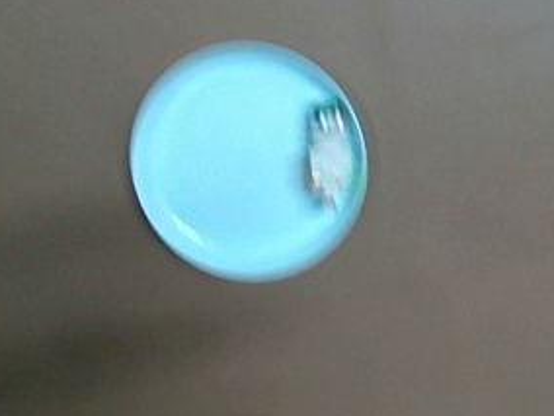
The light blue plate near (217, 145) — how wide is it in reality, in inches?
I'd estimate 7.3 inches.
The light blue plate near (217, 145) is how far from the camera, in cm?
That's 60.8 centimeters.
